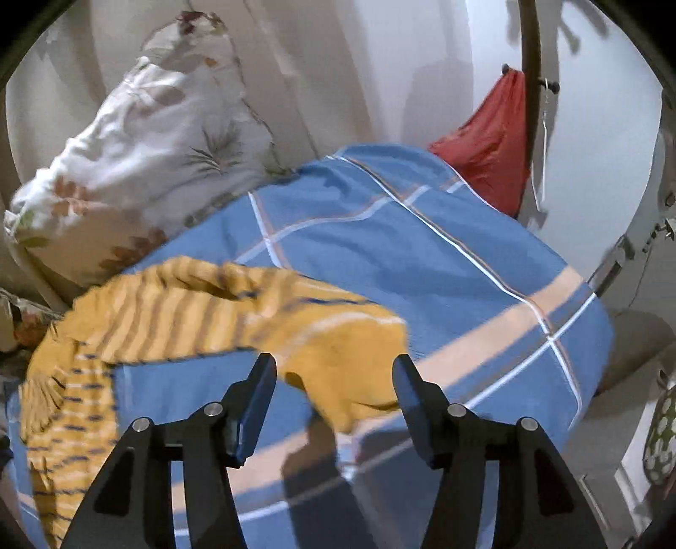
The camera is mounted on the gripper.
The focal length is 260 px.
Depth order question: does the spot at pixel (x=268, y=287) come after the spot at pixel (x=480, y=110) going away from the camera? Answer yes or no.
no
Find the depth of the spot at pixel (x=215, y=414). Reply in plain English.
69 millimeters.
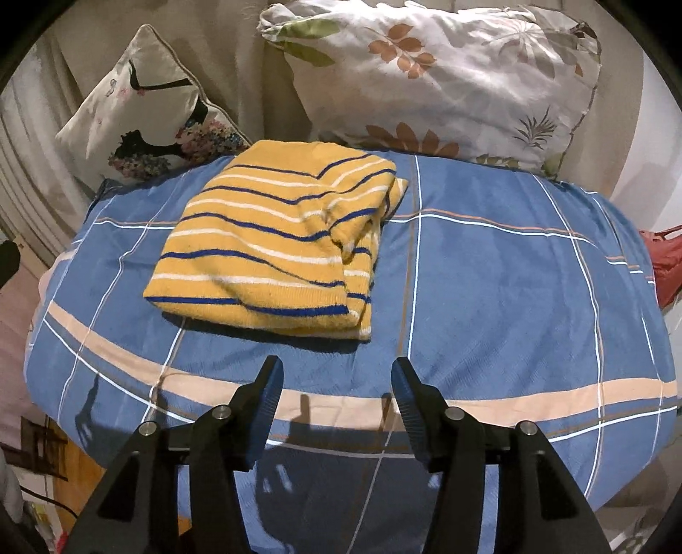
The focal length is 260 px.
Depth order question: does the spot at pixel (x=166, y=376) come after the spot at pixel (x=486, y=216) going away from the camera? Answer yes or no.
no
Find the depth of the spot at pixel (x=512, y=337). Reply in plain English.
193 millimeters.
